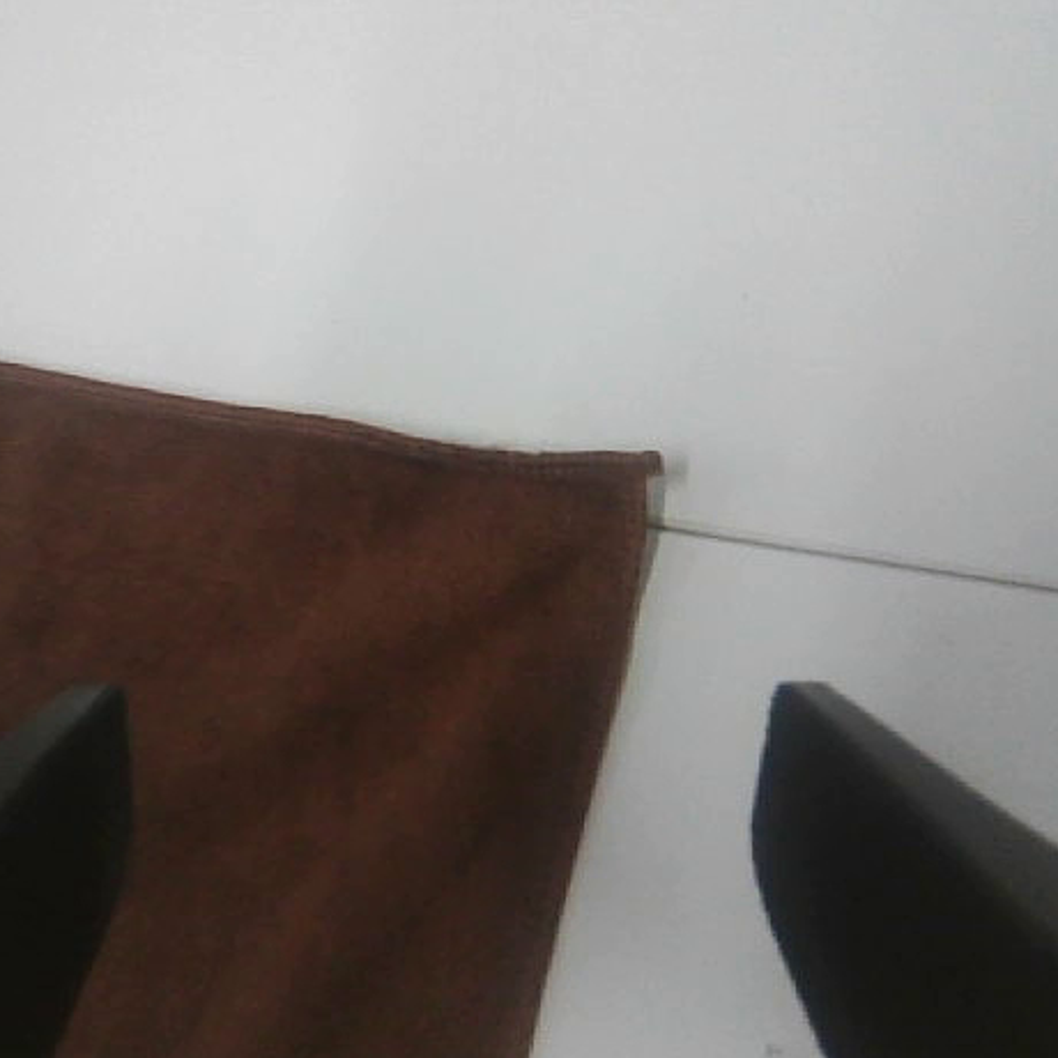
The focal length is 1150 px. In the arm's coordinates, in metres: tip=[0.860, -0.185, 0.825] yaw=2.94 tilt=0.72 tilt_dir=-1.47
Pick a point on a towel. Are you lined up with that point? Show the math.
Towel: pixel (169, 626)
Spot straight below the gripper: (563, 804)
Offset right in the image: about -0.081 m
Offset up in the image: about 0.036 m
Image right, in the arm's axes = (cos(yaw), sin(yaw)) = (cos(2.94), sin(2.94)) = (-0.980, 0.200)
Image up, in the arm's axes = (-sin(yaw), cos(yaw)) = (-0.200, -0.980)
Move = offset right * image right + offset up * image up = -0.081 * (-0.980, 0.200) + 0.036 * (-0.200, -0.980) = (0.072, -0.051) m
Target = tip + move = (0.860, -0.185) + (0.072, -0.051) = (0.932, -0.236) m
Distance to move = sqrt(0.072^2 + (-0.051)^2) = 0.088 m
Lined up (within 0.02 m)? 0.088 >= 0.02, so no
